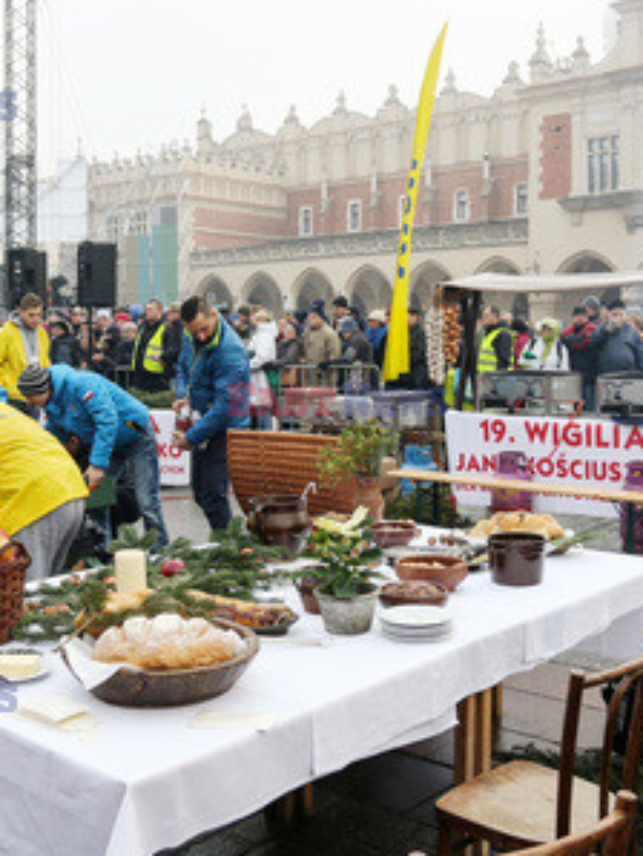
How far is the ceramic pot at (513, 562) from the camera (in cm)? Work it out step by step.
Endpoints: (487, 555), (544, 555)
Actual span ≈ 19.3 cm
Apparent span = 544 − 487 = 57 px
Focal length ≈ 1010 px
Distance = focal length × actual span ÷ apparent span = 1010 × 19.3 ÷ 57 = 342.0 cm
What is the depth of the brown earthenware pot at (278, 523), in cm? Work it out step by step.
Endpoints: (247, 523), (310, 523)
Actual span ≈ 23.8 cm
Apparent span = 310 − 247 = 63 px
Distance = focal length × actual span ÷ apparent span = 1010 × 23.8 ÷ 63 = 381.6 cm
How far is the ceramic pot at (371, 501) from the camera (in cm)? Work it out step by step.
Endpoints: (373, 476), (373, 522)
Actual span ≈ 22.7 cm
Apparent span = 522 − 476 = 46 px
Distance = focal length × actual span ÷ apparent span = 1010 × 22.7 ÷ 46 = 498.4 cm
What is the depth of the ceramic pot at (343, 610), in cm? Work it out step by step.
Endpoints: (318, 605), (376, 605)
Actual span ≈ 16.4 cm
Apparent span = 376 − 318 = 58 px
Distance = focal length × actual span ÷ apparent span = 1010 × 16.4 ÷ 58 = 285.6 cm
